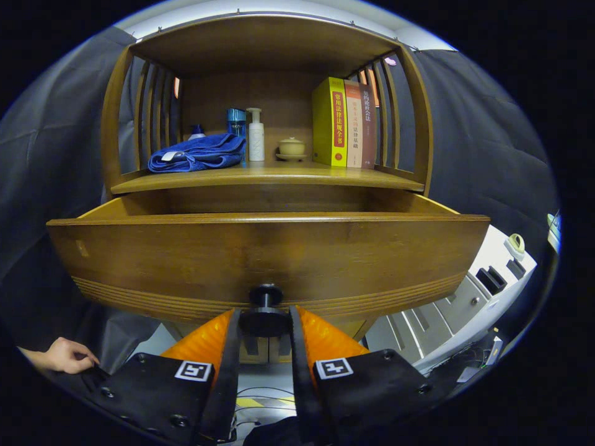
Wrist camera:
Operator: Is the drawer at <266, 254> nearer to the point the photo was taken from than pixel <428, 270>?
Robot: yep
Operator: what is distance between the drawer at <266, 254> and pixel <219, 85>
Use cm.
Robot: 65.8 centimeters
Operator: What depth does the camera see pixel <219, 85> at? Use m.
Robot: 0.463 meters
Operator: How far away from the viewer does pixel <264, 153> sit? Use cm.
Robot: 54.0 centimeters
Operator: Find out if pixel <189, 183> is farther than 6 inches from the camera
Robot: yep
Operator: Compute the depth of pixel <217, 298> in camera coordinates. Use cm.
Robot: 14.7 centimeters
